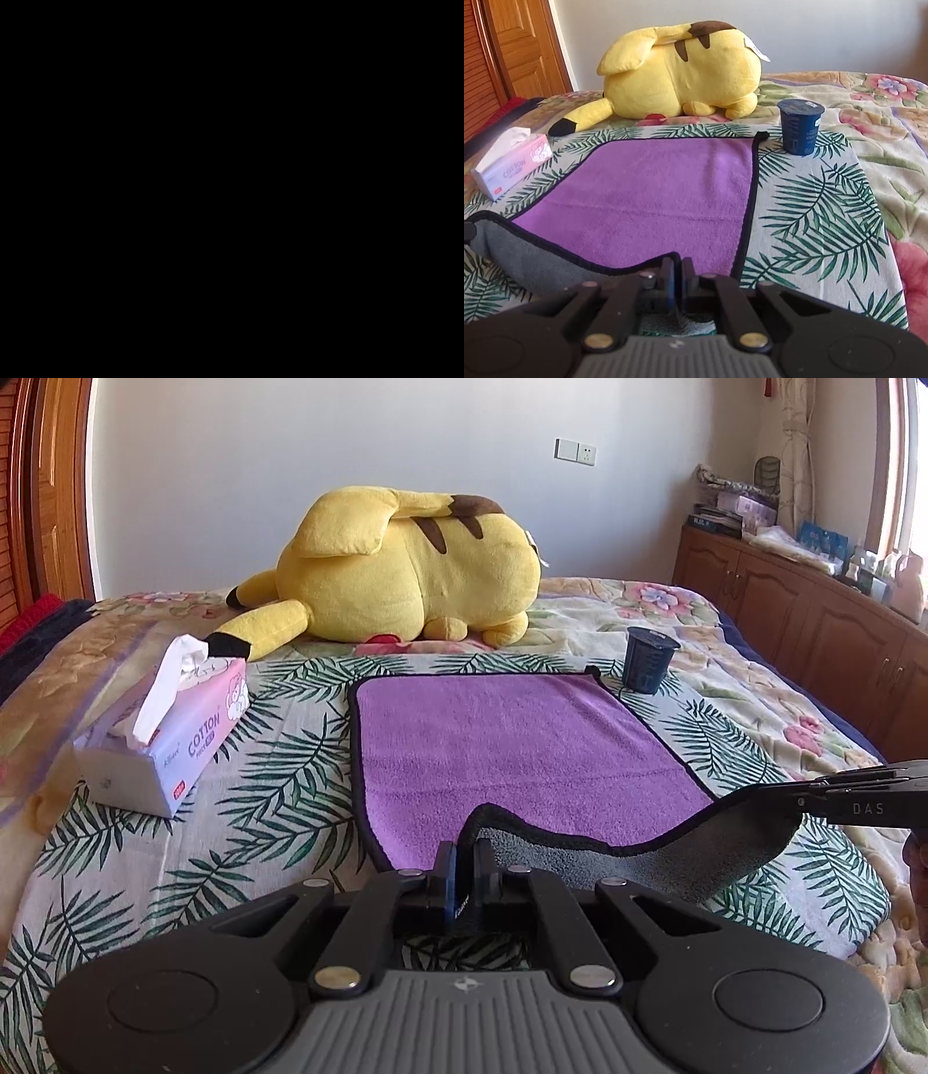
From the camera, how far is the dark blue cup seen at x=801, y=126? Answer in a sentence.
The camera is separated from the dark blue cup seen at x=801, y=126 by 327 millimeters.
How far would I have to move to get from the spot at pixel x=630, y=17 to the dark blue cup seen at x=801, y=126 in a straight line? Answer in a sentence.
distance from the spot at pixel x=630, y=17 to the dark blue cup seen at x=801, y=126 is roughly 1551 millimeters
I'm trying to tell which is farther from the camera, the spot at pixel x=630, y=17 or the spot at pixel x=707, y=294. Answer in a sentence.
In terms of distance to the camera, between the spot at pixel x=630, y=17 and the spot at pixel x=707, y=294 the larger belongs to the spot at pixel x=630, y=17.
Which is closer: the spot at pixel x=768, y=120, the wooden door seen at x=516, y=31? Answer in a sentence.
In the comparison between the spot at pixel x=768, y=120 and the wooden door seen at x=516, y=31, the closer to the camera is the spot at pixel x=768, y=120.
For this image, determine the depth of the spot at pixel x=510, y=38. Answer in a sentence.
Seen from the camera, the spot at pixel x=510, y=38 lies at a depth of 1121 millimeters.
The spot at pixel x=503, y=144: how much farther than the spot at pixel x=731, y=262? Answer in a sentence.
The camera's distance to the spot at pixel x=503, y=144 is greater than its distance to the spot at pixel x=731, y=262 by 161 millimeters.
